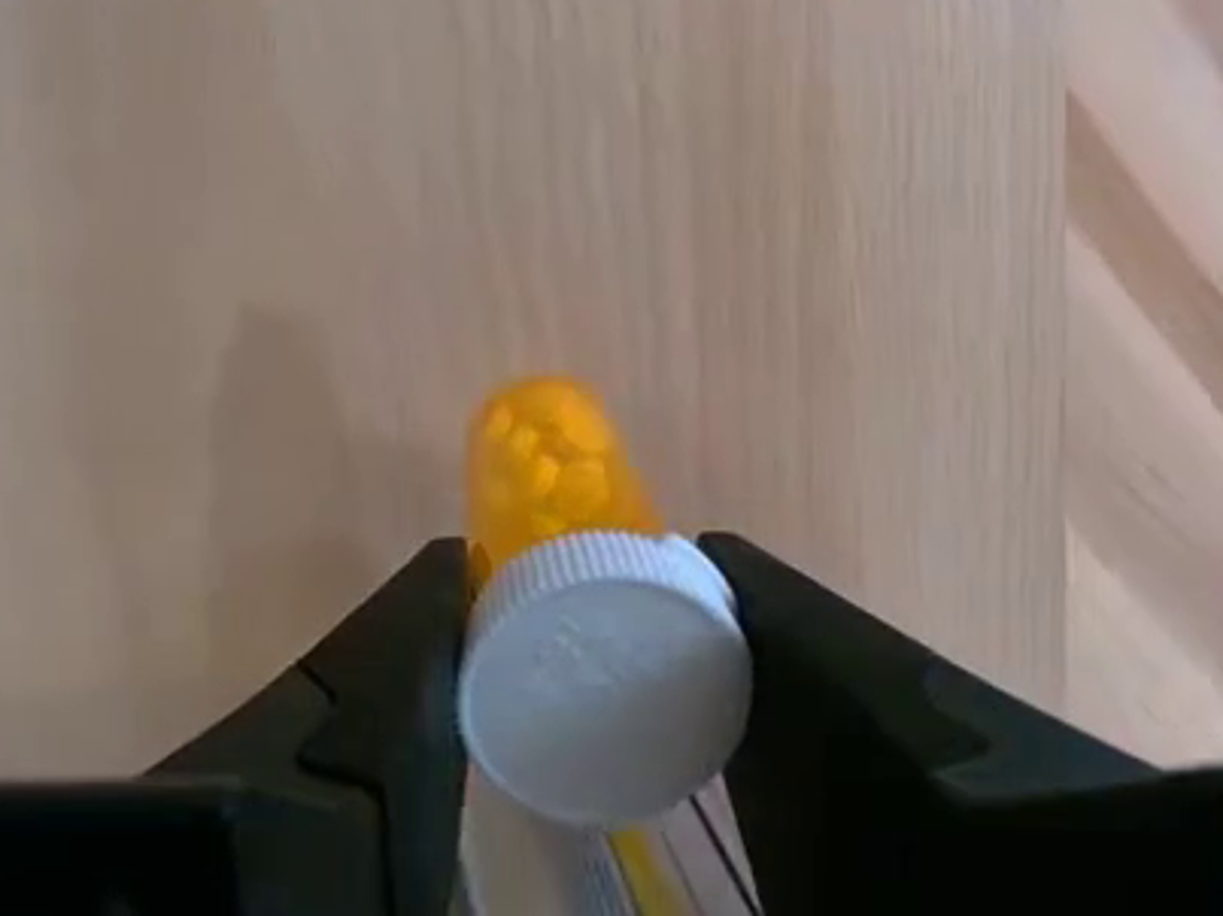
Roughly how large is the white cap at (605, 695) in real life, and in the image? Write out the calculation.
Actual span ≈ 2.5 cm
Endpoints: (605, 532), (605, 823)
Span in pixels = 823 − 532 = 291 px
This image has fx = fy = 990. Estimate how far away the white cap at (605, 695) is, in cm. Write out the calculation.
Distance from the camera = focal length × actual span / span in pixels = 990 × 2.5 / 291 = 8.5 cm
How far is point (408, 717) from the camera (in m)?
0.067
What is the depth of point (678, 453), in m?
0.165
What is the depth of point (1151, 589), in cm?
23.9
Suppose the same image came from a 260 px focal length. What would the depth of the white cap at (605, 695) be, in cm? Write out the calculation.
Distance from the camera = focal length × actual span / span in pixels = 260 × 2.5 / 291 = 2.2 cm
